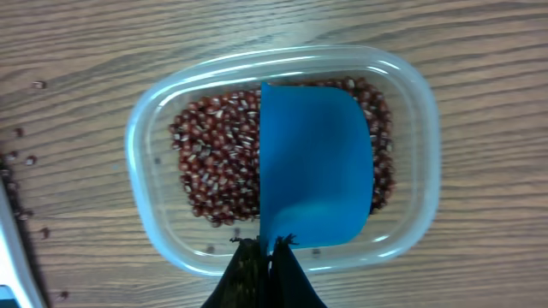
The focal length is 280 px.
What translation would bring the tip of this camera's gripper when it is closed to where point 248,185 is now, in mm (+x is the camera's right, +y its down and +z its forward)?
(-15, -14, 86)

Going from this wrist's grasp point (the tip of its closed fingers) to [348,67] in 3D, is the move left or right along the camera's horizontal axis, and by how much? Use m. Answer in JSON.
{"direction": "right", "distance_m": 0.054}

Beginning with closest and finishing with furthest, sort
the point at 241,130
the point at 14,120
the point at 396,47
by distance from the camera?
1. the point at 241,130
2. the point at 396,47
3. the point at 14,120

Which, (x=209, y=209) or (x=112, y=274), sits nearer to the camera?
(x=209, y=209)

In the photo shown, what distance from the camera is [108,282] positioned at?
245mm

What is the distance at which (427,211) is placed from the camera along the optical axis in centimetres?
22.0

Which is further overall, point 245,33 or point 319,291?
point 319,291

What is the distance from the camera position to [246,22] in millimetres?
195

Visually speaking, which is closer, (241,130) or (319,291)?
(241,130)

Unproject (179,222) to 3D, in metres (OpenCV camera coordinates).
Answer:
(-0.076, 0.058, 0.230)

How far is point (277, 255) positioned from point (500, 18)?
225mm

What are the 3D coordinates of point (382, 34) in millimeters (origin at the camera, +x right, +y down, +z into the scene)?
(77, -83, 193)

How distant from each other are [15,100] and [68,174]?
68mm

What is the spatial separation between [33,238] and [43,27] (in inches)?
6.85

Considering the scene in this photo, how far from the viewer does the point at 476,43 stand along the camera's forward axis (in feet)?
0.630

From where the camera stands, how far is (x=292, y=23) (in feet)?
0.635

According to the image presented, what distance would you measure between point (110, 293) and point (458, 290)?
0.998 ft

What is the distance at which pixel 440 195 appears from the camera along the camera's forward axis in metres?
0.217

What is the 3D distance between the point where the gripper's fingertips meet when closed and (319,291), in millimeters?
173

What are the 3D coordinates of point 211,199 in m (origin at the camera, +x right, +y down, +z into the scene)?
(-0.040, 0.031, 0.183)

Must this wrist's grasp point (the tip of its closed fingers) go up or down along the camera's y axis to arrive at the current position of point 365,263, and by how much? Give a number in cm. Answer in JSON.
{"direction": "down", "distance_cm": 5.8}

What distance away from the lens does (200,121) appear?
172mm

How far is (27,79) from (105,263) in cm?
16.2

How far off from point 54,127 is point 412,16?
279 millimetres

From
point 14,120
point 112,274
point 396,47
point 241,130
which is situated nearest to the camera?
point 241,130

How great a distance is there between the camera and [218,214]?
7.32 inches

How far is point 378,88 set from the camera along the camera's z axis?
0.654ft
